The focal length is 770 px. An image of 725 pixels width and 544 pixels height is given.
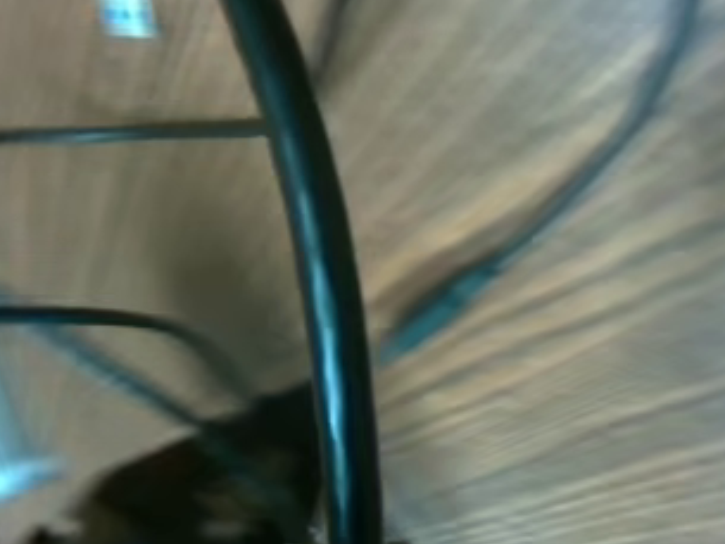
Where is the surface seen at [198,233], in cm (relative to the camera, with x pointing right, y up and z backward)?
(-5.5, 1.3, -26.3)

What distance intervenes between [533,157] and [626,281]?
1.40 inches

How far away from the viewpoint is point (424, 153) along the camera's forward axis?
192mm

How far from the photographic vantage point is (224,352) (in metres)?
0.29

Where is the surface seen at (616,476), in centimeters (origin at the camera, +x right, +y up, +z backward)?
(6.9, -5.6, -20.7)

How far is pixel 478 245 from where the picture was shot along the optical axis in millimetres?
197

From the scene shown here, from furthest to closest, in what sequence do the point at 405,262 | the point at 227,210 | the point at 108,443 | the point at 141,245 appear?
the point at 108,443
the point at 141,245
the point at 227,210
the point at 405,262

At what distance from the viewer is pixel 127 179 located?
27.1cm

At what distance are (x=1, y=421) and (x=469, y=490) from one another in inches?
5.53

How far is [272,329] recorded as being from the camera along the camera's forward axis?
0.27 m

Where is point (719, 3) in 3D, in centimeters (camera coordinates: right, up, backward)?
(6.4, 4.8, -13.9)

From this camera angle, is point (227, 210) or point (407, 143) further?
point (227, 210)

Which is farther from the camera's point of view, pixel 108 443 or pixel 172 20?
pixel 108 443

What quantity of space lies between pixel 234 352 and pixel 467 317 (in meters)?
0.11

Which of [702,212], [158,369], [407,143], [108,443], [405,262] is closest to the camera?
[702,212]

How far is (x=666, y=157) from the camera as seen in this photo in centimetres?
15.8

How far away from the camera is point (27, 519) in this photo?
1.823 ft

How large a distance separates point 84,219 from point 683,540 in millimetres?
237

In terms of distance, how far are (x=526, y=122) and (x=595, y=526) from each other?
0.402 ft

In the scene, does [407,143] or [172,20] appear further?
[172,20]

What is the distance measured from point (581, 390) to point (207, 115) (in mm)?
133

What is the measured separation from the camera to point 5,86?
287mm

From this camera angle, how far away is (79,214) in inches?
11.83
